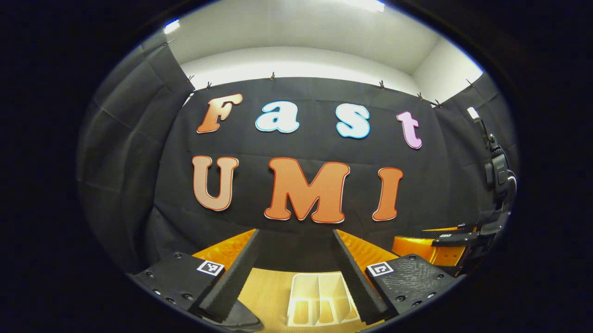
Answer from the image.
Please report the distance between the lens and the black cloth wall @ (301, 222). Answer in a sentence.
From the viewpoint of this photo, the black cloth wall @ (301, 222) is 66.2 cm away.
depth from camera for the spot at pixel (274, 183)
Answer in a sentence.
In this image, the depth of the spot at pixel (274, 183) is roughly 67.3 cm.
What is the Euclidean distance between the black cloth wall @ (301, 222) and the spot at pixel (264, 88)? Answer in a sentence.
As the crow flies, the black cloth wall @ (301, 222) to the spot at pixel (264, 88) is 90.6 cm.
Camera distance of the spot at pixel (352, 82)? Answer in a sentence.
The camera sees the spot at pixel (352, 82) at a depth of 79.7 cm.
